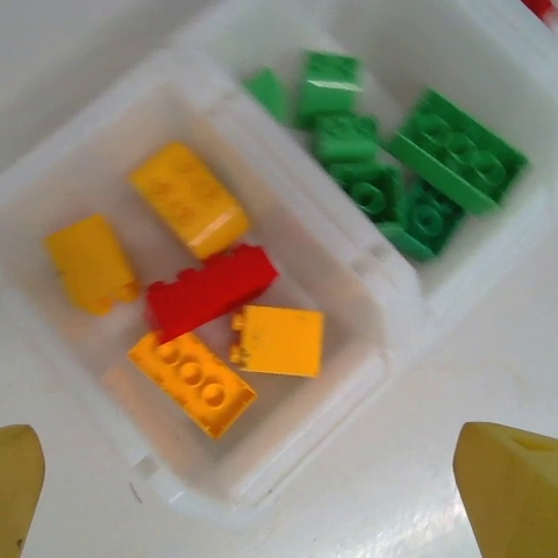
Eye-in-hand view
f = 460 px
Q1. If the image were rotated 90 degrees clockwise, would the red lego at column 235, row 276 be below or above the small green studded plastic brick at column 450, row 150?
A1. above

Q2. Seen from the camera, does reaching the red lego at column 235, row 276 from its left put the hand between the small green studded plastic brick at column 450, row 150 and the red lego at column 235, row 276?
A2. no

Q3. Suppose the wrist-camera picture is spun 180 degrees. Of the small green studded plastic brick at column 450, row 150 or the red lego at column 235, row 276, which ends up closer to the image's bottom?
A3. the small green studded plastic brick

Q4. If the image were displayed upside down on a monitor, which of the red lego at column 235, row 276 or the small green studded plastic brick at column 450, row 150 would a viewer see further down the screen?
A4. the small green studded plastic brick

